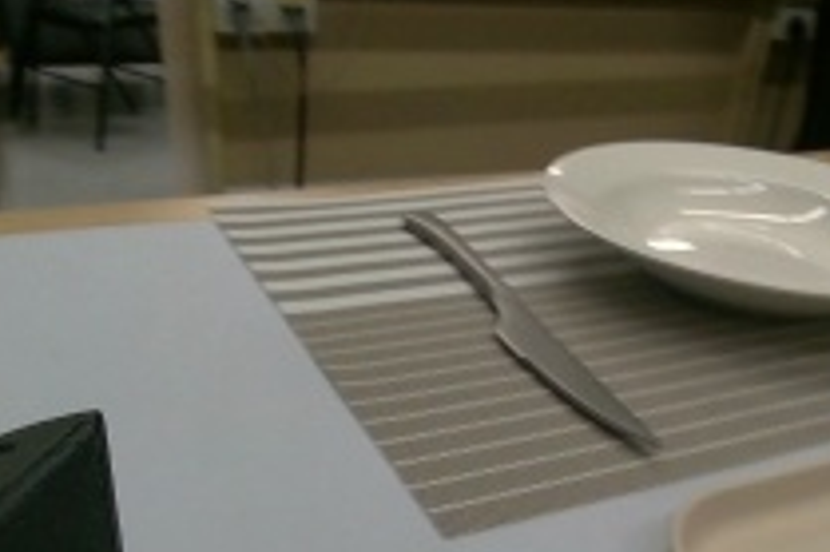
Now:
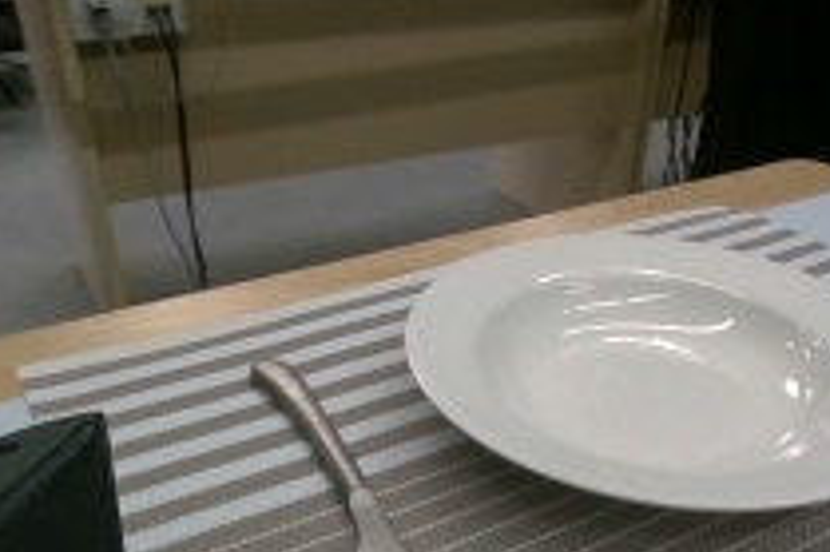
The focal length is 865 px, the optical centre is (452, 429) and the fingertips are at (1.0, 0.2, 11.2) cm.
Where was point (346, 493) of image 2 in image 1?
[488, 292]
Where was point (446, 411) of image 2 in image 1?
[584, 226]
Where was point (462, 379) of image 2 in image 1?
[592, 213]
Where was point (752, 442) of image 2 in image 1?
out of view
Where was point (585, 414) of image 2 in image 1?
[695, 255]
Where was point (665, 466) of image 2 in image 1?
[762, 284]
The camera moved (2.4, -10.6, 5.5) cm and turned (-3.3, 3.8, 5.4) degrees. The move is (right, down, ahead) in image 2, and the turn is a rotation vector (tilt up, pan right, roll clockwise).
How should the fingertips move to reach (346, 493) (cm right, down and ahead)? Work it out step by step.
In image 1: (488, 292)
Lens distortion: small
With the camera's turn undone = (488, 292) rotated by (3.3, -3.8, -5.4) degrees = (415, 240)
Disparity in y = 240 − 493 = -253 px
Pixels from centre = 240 − 429 = -189 px
Depth = (focal length × move down − pixels from centre × move ahead) ÷ disparity = (865 × (-10.6) − (-189) × 5.5) ÷ (-253) = (-9169 − (-1039.5)) ÷ (-253) = -8129.5 ÷ (-253) = 32.1 cm
Right of the camera = (x − centre x) × depth ÷ focal length = (346 − 452) × 32.1 ÷ 865 = -3.9 cm
Down from the camera = (y − centre y) × depth ÷ focal length = (493 − 429) × 32.1 ÷ 865 = 2.4 cm
From the fingertips = (right, down, depth) − fingertips = (-3.9, 2.4, 32.1) − (1.0, 0.2, 11.2) = (-4.9, 2.2, 20.9) cm
Would the fingertips close on that exact spot? no
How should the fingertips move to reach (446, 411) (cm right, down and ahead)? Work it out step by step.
In image 1: (584, 226)
Lens distortion: small
With the camera's turn undone = (584, 226) rotated by (3.3, -3.8, -5.4) degrees = (505, 165)
Disparity in y = 165 − 411 = -246 px
Pixels from centre = 165 − 429 = -264 px
Depth = (focal length × move down − pixels from centre × move ahead) ÷ disparity = (865 × (-10.6) − (-264) × 5.5) ÷ (-246) = (-9169 − (-1452)) ÷ (-246) = -7717 ÷ (-246) = 31.4 cm
Right of the camera = (x − centre x) × depth ÷ focal length = (446 − 452) × 31.4 ÷ 865 = -0.2 cm
Down from the camera = (y − centre y) × depth ÷ focal length = (411 − 429) × 31.4 ÷ 865 = -0.7 cm
From the fingertips = (right, down, depth) − fingertips = (-0.2, -0.7, 31.4) − (1.0, 0.2, 11.2) = (-1.2, -0.9, 20.2) cm
Would the fingertips close on that exact spot? no
